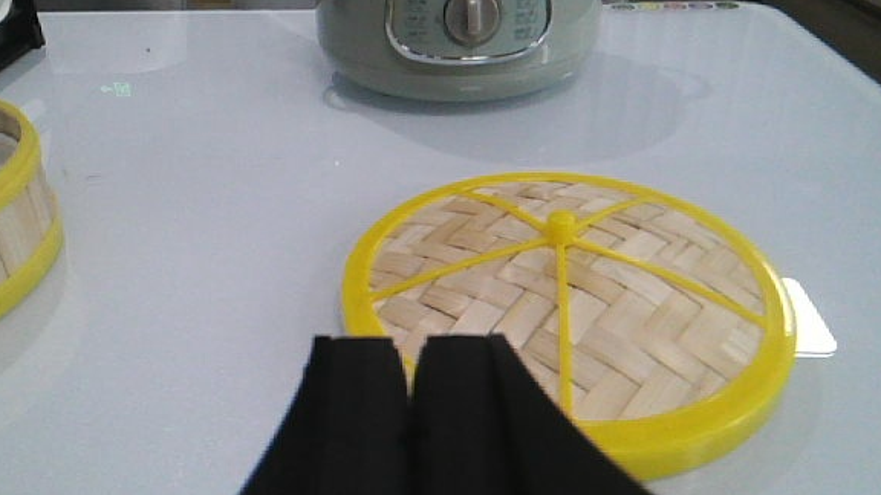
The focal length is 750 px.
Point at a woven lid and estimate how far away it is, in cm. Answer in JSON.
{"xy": [640, 309], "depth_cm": 34.0}
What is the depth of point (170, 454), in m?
0.309
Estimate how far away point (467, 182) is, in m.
0.467
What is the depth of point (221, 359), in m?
0.358
